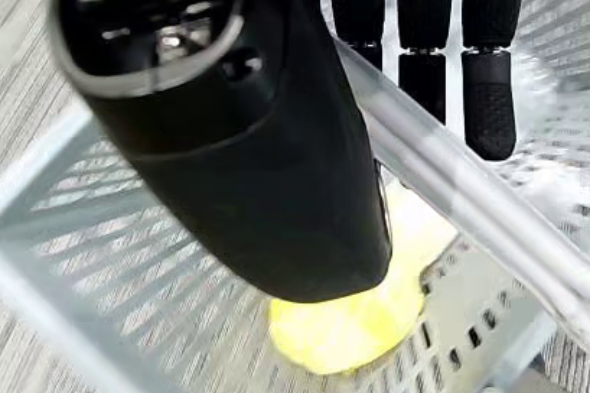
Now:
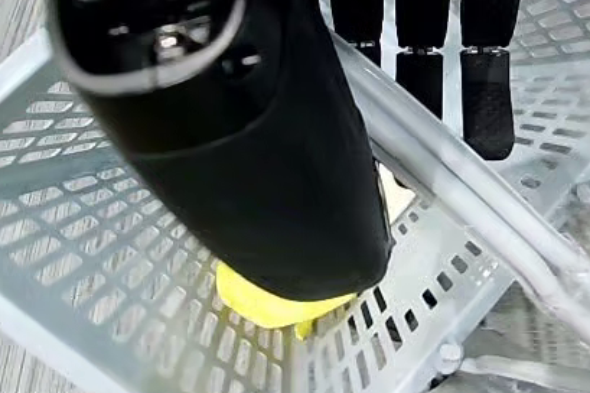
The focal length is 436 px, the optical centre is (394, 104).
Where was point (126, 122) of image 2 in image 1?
on the gripper
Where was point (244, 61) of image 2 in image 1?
on the gripper
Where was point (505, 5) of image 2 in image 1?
on the gripper
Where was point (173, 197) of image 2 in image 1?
on the gripper
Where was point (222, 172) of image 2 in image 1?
on the gripper
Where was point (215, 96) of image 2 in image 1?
on the gripper
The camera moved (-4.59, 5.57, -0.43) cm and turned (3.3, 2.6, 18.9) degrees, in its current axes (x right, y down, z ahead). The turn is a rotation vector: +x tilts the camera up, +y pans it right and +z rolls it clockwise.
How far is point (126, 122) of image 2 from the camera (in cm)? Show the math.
Same point in image 1: it moves with the camera, so can't triangulate
Depth by eye ≈ 5.7 cm
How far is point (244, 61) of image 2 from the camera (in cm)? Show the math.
Same point in image 1: it moves with the camera, so can't triangulate
Depth by eye ≈ 5.7 cm
